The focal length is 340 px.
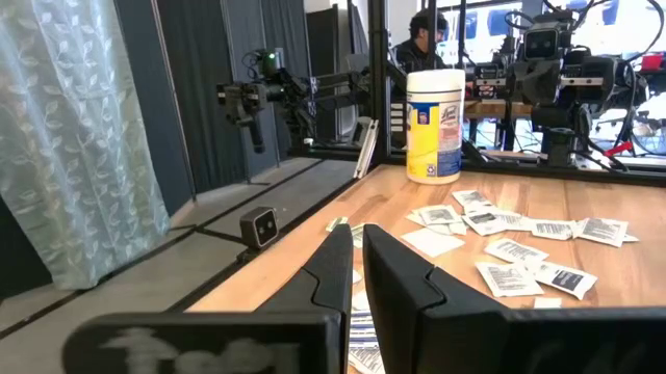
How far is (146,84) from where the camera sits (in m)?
2.576

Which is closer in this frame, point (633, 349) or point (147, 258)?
point (633, 349)

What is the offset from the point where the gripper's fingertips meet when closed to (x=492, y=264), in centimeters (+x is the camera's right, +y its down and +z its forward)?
(18.4, 7.7, 29.5)

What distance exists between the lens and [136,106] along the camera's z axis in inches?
88.64

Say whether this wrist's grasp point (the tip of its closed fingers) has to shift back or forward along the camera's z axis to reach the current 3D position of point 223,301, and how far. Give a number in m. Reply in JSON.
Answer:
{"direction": "forward", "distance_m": 0.270}

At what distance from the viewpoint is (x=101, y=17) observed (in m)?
2.005

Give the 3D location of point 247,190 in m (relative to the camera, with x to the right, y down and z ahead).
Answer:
(-0.818, 0.060, 3.322)

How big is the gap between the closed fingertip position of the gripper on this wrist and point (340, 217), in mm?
453

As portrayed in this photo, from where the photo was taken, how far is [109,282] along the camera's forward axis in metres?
2.027

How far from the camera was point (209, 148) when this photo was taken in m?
3.115

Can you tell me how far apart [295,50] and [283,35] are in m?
0.199

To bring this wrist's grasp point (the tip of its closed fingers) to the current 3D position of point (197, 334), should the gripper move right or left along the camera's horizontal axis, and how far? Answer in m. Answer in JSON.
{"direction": "left", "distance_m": 0.024}

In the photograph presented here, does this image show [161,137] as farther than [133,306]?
Yes

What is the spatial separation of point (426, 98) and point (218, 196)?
2.923 m

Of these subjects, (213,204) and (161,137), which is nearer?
(161,137)

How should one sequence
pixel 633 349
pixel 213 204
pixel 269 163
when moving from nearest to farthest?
pixel 633 349 → pixel 213 204 → pixel 269 163

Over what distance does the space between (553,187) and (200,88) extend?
9.721ft

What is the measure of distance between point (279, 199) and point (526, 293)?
8.917 feet

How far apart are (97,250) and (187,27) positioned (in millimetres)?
1939

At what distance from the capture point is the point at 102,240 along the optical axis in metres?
2.053

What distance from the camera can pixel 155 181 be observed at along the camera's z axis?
2.409m

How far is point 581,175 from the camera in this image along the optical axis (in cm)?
62.9

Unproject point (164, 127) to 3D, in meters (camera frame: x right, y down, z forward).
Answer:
(-1.341, -0.463, 2.730)

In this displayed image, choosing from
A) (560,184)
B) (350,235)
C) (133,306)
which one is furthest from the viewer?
(133,306)

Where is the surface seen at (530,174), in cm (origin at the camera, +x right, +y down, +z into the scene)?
(39.8, -2.1, 67.2)

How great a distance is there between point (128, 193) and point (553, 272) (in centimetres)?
239.7

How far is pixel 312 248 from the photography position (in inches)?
18.59
